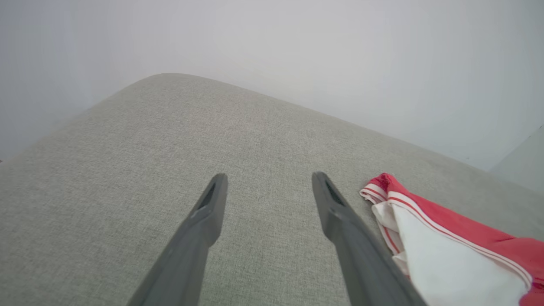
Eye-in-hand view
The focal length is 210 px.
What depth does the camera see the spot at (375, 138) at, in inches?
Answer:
Approx. 16.3 in.
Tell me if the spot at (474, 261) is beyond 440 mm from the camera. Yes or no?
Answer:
No.
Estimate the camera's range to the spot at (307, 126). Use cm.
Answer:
Approx. 37.3 cm.
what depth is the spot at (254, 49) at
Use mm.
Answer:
Approx. 532 mm.
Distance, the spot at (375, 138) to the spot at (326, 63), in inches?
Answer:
Approx. 9.6 in.
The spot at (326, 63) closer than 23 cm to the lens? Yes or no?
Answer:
No.
